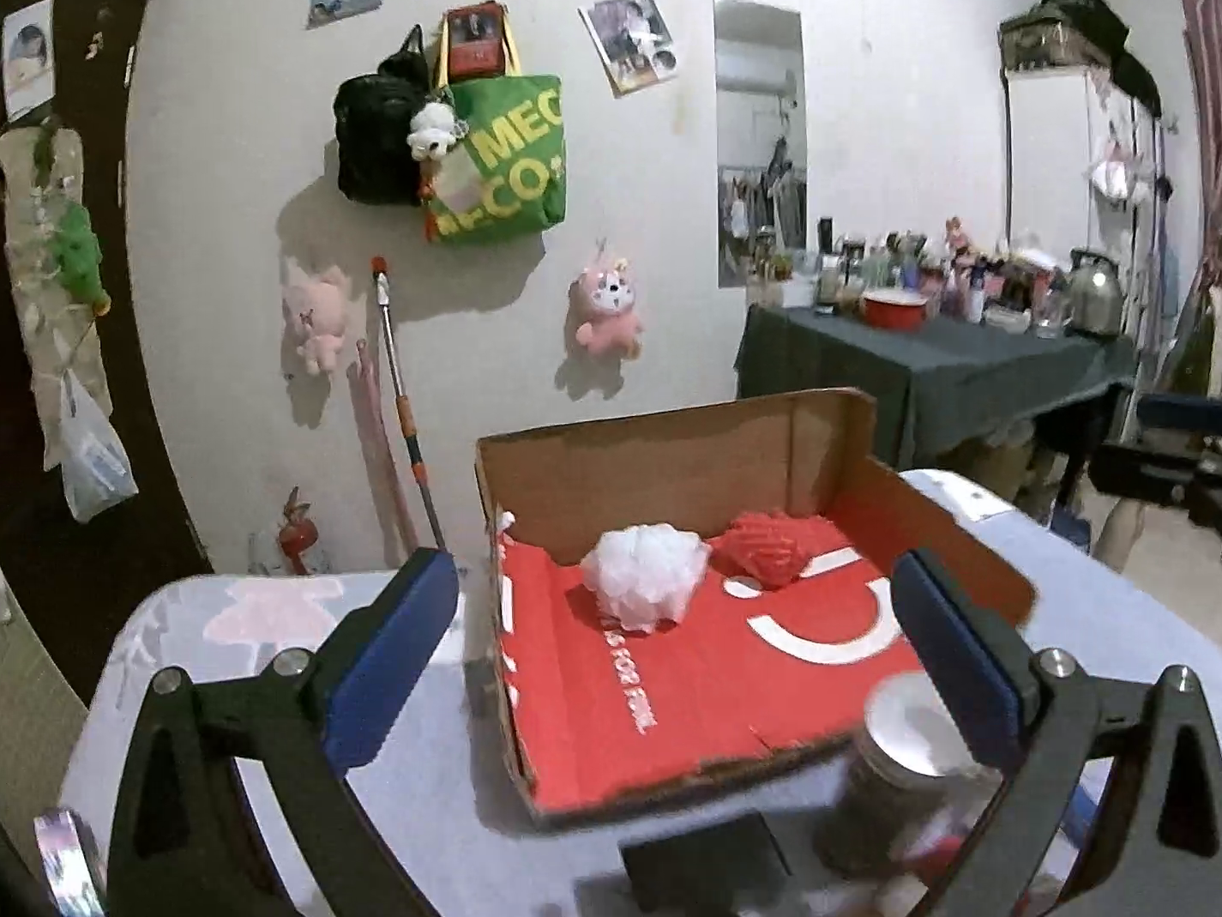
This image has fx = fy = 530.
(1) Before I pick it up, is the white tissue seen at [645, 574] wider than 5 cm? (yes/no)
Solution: yes
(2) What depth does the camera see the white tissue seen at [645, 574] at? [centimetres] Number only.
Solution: 37.3
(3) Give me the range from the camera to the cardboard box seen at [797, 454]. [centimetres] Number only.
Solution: 49.6
